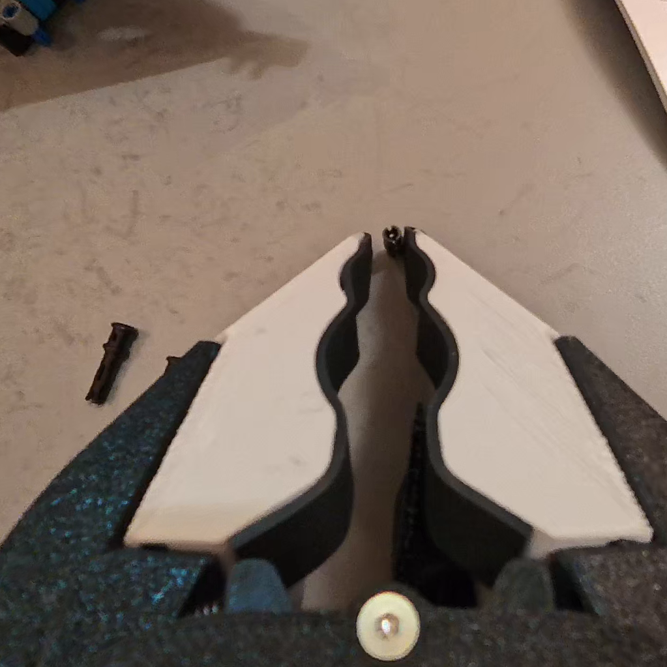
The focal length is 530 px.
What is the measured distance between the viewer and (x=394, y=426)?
0.476 ft

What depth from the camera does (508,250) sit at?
144 millimetres

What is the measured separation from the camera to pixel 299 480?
0.073 metres

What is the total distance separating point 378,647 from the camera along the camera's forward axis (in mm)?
54

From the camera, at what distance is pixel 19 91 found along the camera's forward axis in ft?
0.645

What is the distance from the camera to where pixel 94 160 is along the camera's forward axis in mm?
184

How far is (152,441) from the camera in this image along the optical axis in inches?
3.19
